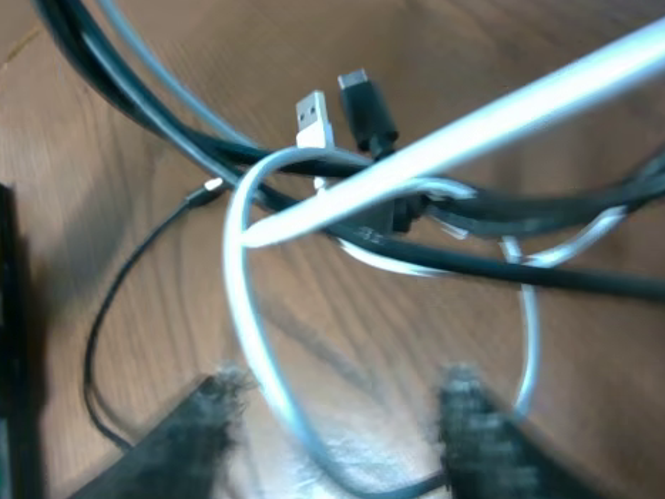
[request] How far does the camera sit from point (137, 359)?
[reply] 11.4 inches
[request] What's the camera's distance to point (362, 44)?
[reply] 13.3 inches
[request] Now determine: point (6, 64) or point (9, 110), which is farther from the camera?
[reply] point (6, 64)
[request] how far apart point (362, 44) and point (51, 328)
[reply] 12.4 inches
